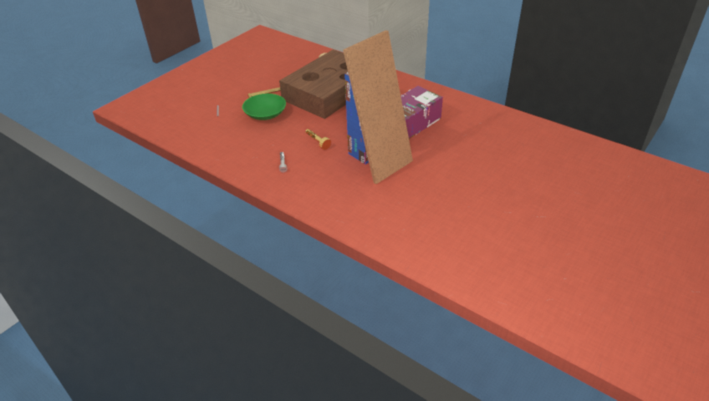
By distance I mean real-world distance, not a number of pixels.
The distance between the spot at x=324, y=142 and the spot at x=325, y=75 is 209 mm.
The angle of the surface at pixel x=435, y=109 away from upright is 0°.
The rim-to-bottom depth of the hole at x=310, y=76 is 14 mm.
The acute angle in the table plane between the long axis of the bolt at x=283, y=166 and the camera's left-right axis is 82°.
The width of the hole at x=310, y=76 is 39 mm.
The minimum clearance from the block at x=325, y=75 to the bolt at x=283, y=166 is 148 mm.
